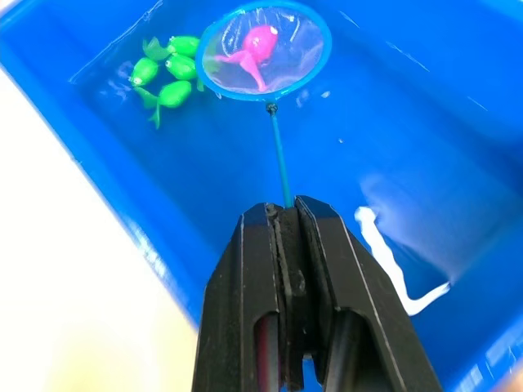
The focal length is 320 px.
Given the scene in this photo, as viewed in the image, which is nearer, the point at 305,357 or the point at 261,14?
the point at 305,357

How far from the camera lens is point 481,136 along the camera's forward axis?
7.36 inches

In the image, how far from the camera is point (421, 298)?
0.168 meters

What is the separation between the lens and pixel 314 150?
0.670ft

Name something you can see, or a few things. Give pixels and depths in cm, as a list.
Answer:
- pink fish (252, 47): 17.3 cm

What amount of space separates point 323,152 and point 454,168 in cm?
7.7

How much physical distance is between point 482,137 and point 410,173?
0.046m

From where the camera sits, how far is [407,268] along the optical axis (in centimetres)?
17.4

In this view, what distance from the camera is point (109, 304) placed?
0.719 ft

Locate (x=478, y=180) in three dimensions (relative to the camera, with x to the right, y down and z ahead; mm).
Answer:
(125, -7, 182)

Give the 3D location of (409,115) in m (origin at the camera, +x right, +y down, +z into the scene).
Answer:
(0.093, -0.049, 0.200)

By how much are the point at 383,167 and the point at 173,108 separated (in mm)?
148

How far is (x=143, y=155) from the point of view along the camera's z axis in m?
0.222

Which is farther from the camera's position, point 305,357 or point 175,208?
point 175,208

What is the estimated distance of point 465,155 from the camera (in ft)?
0.613

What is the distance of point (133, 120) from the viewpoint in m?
0.231

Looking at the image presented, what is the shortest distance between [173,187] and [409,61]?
0.577 feet
